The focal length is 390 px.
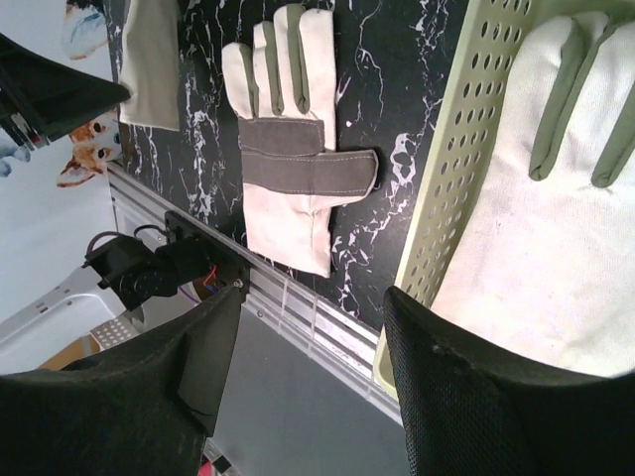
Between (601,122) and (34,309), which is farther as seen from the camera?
(34,309)

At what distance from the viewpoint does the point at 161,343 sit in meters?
0.09

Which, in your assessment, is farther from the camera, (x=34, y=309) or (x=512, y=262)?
(x=34, y=309)

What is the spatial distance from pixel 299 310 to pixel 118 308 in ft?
0.74

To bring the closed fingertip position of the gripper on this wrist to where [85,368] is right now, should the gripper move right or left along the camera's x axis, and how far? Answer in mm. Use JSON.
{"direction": "left", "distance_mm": 39}

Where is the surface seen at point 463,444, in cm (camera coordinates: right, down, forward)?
(2.6, 3.7, 7.0)

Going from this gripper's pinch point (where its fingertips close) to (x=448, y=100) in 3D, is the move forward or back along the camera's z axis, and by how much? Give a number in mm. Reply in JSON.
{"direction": "forward", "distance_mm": 55}

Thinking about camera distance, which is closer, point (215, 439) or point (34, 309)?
point (34, 309)

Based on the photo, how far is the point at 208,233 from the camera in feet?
1.87

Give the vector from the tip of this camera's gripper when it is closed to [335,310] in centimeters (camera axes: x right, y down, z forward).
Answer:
(2.2, 5.8, 29.0)

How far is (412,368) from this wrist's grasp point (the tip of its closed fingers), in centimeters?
5.5

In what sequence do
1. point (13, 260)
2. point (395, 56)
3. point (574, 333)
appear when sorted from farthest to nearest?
point (13, 260), point (395, 56), point (574, 333)

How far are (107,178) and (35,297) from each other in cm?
26.1

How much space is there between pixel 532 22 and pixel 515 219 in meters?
0.12

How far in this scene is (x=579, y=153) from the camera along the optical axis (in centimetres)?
22.2

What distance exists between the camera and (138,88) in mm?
362

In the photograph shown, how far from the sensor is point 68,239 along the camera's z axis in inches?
29.02

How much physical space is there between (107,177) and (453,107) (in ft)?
2.38

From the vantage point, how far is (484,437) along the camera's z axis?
0.203 feet

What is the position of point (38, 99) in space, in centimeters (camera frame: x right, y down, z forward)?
(-22.7, -11.6, 31.1)

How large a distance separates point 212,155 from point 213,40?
0.443 feet

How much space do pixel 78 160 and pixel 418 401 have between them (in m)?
0.78

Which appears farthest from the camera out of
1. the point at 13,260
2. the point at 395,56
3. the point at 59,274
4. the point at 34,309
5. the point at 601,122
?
the point at 59,274

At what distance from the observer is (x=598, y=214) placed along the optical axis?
0.23 metres

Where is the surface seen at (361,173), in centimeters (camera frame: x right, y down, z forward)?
(3.8, -6.1, 34.3)

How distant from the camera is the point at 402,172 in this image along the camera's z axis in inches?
13.00

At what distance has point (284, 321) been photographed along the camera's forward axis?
1.670ft
